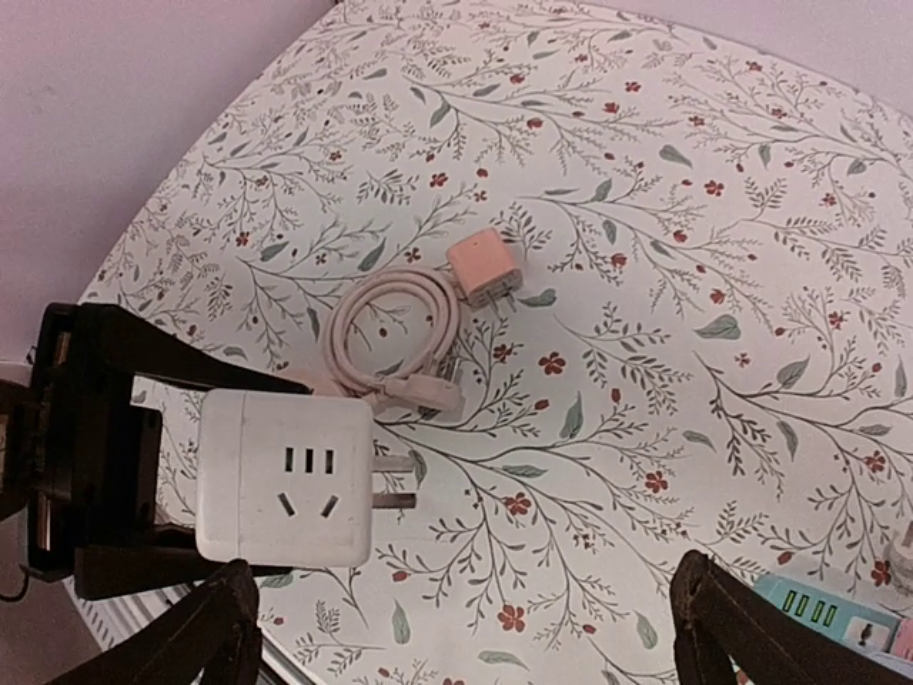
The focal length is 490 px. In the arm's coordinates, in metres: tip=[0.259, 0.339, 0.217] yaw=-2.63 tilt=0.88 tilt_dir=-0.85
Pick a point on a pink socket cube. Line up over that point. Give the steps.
Pink socket cube: pixel (487, 270)
Where the gripper would land: (546, 558)
Gap right in the picture ≈ -0.024 m
Gap up in the picture ≈ 0.191 m
Picture right, in the arm's axes = (cos(yaw), sin(yaw)) = (cos(-2.63), sin(-2.63)) = (-0.872, -0.490)
Picture up, in the arm's axes = (-sin(yaw), cos(yaw)) = (0.490, -0.872)
Move = gap right × picture right + gap up × picture up = -0.024 × (-0.872, -0.490) + 0.191 × (0.490, -0.872) = (0.115, -0.155) m
New position = tip + move = (0.259, 0.339) + (0.115, -0.155) = (0.374, 0.184) m
Distance to move = √(0.115² + (-0.155)²) = 0.193 m
Lined up already (within 0.02 m)? 0.193 ≥ 0.02, so no
